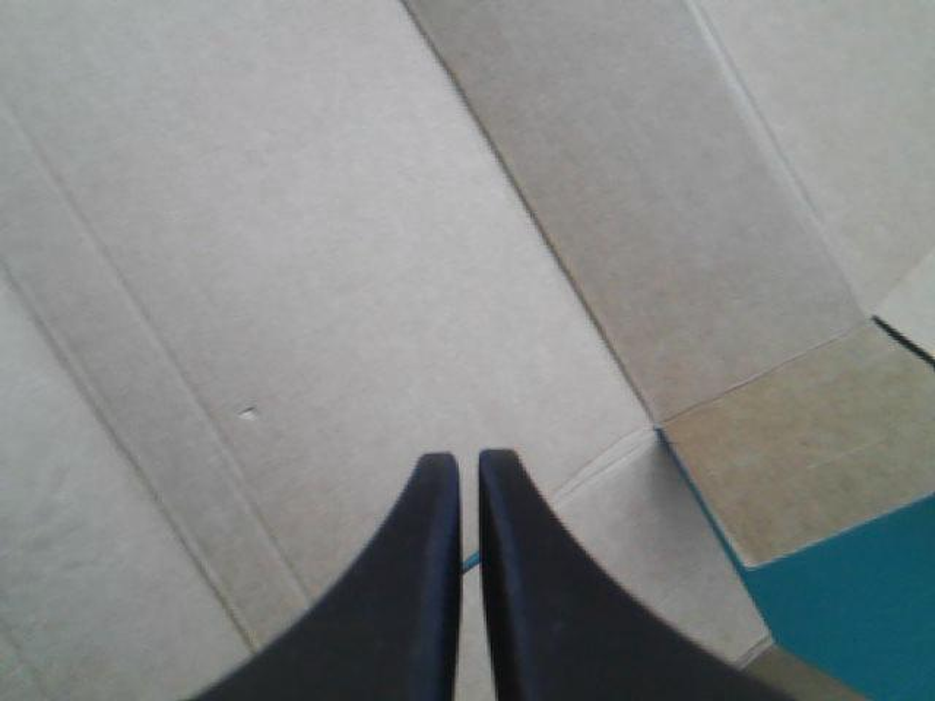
**how much do i slide the jaws over and up or down so they're lined up on the brown box at 365,219**
3.7 cm to the left; 0.8 cm up.

**What's the depth to the brown box at 365,219?**
27.9 cm.

